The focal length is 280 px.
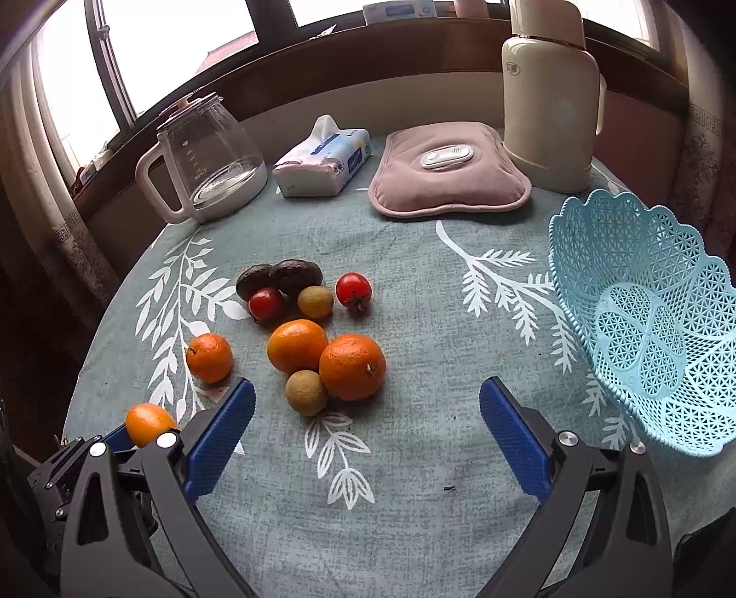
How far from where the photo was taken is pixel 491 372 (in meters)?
0.158

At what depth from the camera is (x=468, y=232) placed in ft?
0.767

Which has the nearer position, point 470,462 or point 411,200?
point 470,462

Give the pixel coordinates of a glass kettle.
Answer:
[207,166]

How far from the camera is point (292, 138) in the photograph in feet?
1.585

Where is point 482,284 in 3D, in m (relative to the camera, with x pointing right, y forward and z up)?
(0.088, 0.198, 0.013)

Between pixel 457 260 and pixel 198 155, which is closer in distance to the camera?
pixel 457 260

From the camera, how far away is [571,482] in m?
0.045

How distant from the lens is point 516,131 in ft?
0.829

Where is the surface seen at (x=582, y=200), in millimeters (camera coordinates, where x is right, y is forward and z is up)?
(252, 241, 118)

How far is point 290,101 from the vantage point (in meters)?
0.427

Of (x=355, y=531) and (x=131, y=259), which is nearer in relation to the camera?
(x=355, y=531)

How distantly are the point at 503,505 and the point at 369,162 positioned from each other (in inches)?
16.49

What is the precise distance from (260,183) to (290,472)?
0.411 metres

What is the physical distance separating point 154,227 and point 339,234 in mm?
700

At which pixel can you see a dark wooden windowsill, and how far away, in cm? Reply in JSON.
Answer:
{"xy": [345, 60], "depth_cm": 36.3}

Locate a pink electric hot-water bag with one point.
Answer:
[449,173]

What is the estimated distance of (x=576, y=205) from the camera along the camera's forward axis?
0.527 feet

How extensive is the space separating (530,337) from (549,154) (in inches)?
8.90

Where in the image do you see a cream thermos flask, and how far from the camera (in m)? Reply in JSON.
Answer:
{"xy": [550, 97], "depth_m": 0.188}

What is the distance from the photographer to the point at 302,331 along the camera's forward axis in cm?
17.3

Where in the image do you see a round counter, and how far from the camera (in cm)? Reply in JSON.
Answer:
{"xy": [414, 506], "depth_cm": 12.0}
